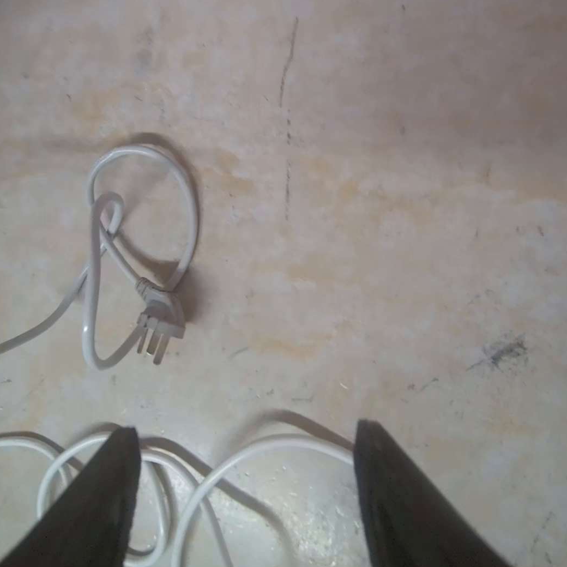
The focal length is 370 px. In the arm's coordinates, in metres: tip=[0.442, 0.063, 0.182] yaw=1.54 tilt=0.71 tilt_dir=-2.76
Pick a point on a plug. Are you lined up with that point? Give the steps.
Plug: pixel (160, 317)
Spot straight below the gripper: (325, 374)
Offset right in the image ≈ -0.115 m
Offset up in the image ≈ 0.035 m
Image right, in the arm's axes = (cos(yaw), sin(yaw)) = (cos(1.54), sin(1.54)) = (0.031, 1.000)
Image up, in the arm's axes = (-sin(yaw), cos(yaw)) = (-1.000, 0.031)
Move = offset right × image right + offset up × image up = -0.115 × (0.031, 1.000) + 0.035 × (-1.000, 0.031) = (-0.039, -0.114) m
Target = tip + move = (0.442, 0.063) + (-0.039, -0.114) = (0.403, -0.051) m
Distance to move = √((-0.039)² + (-0.114)²) = 0.120 m
Lined up (within 0.02 m)? 0.120 ≥ 0.02, so no
